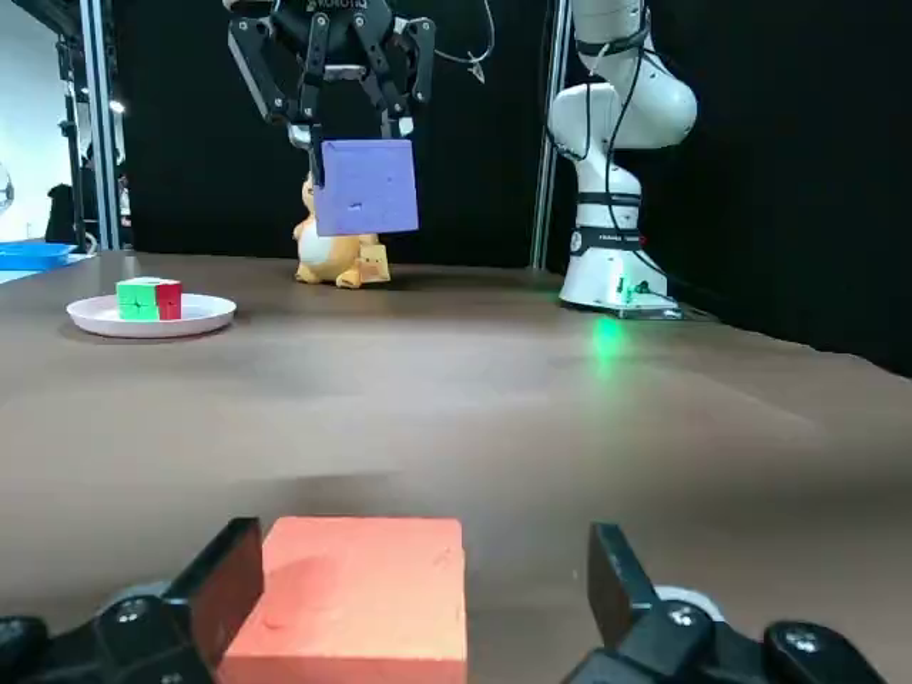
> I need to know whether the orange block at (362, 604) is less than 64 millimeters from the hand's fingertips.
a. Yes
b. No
a
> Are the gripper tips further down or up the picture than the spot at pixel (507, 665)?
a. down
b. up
b
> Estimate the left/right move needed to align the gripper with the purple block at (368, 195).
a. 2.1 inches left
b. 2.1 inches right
a
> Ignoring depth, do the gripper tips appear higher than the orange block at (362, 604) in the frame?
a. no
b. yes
b
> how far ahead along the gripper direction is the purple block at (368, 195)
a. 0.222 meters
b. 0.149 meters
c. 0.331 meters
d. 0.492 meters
a
